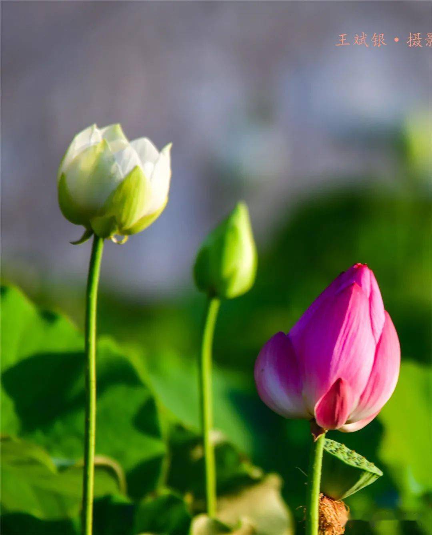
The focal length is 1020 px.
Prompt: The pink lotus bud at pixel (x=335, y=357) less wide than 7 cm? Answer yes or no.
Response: no

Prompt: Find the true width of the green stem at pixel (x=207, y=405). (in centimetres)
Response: 0.8 cm

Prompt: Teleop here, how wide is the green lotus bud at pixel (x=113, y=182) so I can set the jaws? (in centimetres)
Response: 8.4 cm

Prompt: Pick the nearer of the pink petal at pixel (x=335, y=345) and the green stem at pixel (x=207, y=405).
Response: the pink petal

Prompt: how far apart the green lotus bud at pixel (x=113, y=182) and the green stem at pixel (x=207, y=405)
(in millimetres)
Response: 220 mm

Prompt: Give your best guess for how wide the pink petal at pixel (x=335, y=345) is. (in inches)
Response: 2.2 in

